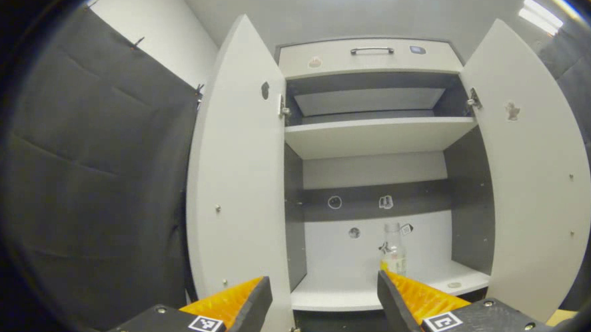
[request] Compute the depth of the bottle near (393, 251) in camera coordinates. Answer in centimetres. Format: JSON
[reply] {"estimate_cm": 42.4}
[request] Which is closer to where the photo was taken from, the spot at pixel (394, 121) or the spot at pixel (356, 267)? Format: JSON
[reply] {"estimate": "spot at pixel (394, 121)"}
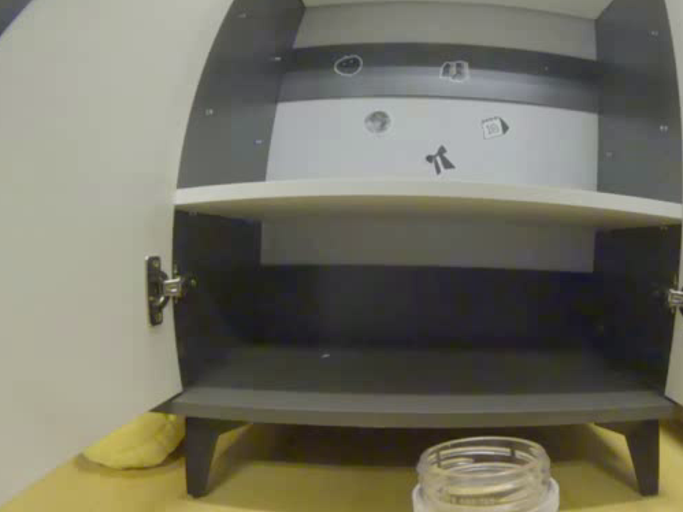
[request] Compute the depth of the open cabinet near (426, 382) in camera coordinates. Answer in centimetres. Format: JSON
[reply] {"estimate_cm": 42.8}
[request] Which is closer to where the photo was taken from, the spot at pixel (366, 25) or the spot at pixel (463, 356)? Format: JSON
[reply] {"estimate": "spot at pixel (463, 356)"}
